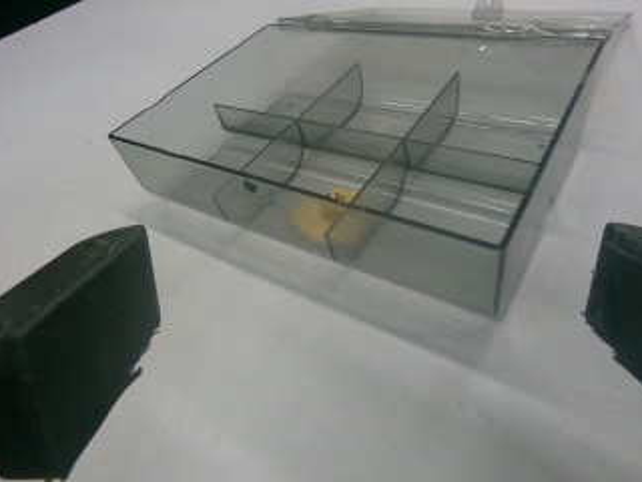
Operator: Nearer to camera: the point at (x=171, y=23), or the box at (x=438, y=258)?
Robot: The closer one is the box at (x=438, y=258).
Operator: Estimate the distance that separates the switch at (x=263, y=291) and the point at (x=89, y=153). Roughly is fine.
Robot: I can't find the switch in this picture.
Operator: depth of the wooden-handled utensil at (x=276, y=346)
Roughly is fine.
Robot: I can't spot any wooden-handled utensil.
